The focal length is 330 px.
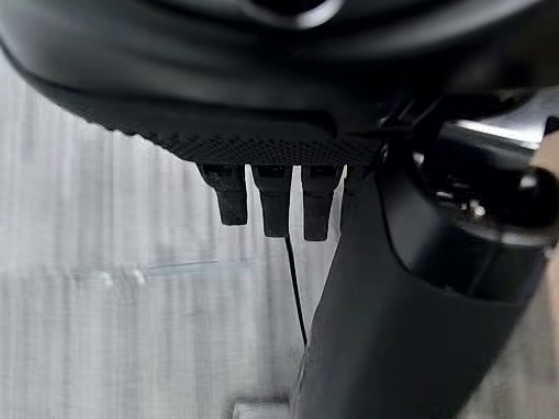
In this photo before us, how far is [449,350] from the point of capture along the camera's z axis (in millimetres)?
61

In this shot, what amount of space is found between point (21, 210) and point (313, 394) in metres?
0.737

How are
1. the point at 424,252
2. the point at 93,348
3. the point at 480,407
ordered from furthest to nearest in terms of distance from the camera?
the point at 93,348, the point at 480,407, the point at 424,252

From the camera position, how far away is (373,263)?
64 millimetres

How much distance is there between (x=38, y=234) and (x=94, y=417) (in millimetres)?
334

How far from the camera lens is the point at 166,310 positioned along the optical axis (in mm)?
596

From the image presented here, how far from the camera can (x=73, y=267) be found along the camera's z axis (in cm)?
62.0

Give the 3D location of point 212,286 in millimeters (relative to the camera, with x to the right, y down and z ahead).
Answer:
(-118, 138, 597)

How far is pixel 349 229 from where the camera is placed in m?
0.073

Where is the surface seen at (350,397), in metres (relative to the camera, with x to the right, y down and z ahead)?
(0.016, 0.043, 0.073)

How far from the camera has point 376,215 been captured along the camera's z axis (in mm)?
63

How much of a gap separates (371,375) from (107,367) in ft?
2.131

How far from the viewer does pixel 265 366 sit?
567 millimetres

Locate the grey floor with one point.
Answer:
[69,308]

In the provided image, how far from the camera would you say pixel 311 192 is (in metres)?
0.133

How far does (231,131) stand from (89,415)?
700mm

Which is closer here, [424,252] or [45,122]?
[424,252]
